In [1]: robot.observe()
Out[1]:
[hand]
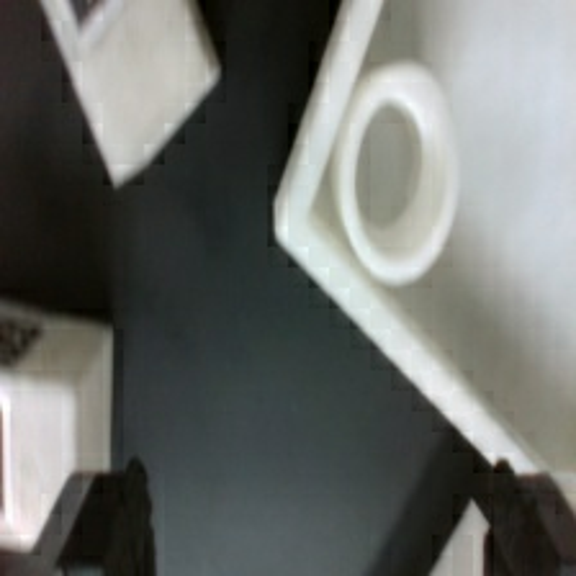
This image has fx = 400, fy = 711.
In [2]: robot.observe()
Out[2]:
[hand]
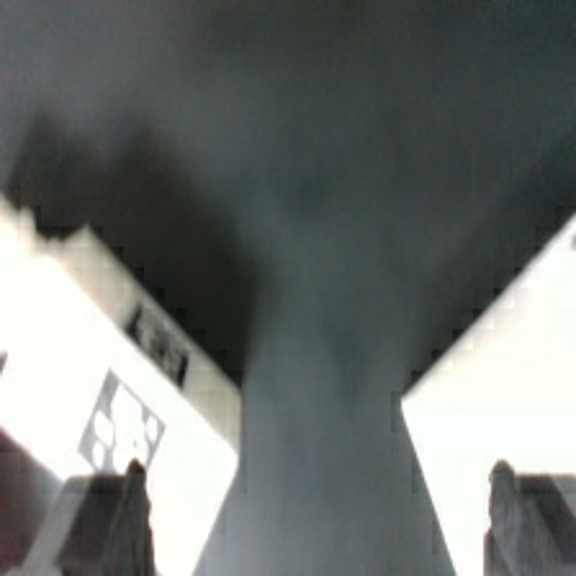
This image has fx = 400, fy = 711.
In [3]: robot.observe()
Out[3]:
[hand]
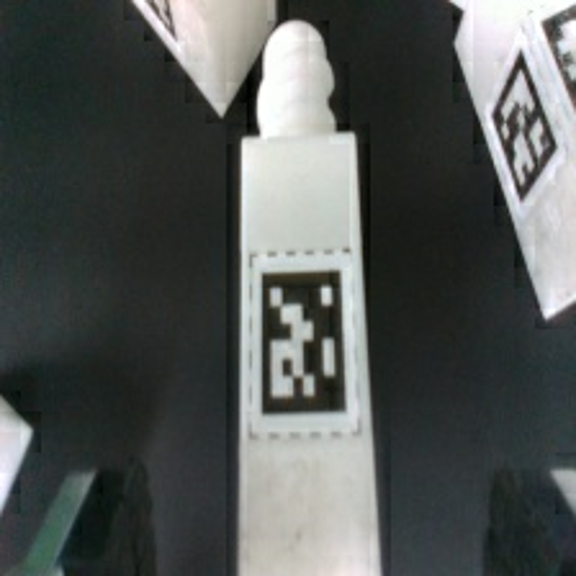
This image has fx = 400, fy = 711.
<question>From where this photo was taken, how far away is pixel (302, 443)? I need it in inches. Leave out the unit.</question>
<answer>4</answer>
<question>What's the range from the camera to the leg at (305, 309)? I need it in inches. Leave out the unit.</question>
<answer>4</answer>
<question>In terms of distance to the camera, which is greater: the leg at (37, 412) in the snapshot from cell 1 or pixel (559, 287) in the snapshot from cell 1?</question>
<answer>pixel (559, 287) in the snapshot from cell 1</answer>
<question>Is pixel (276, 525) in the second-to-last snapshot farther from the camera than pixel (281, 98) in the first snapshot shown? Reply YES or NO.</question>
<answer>YES</answer>
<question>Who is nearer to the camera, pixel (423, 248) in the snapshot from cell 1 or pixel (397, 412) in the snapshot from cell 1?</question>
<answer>pixel (423, 248) in the snapshot from cell 1</answer>
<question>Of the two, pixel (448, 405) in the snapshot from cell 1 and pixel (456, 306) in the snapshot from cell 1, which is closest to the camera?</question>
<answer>pixel (448, 405) in the snapshot from cell 1</answer>
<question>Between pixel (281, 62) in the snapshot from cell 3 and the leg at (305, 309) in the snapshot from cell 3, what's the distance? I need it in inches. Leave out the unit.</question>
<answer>2</answer>
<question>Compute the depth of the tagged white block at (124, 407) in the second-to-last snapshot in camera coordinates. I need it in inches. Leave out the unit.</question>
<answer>5</answer>
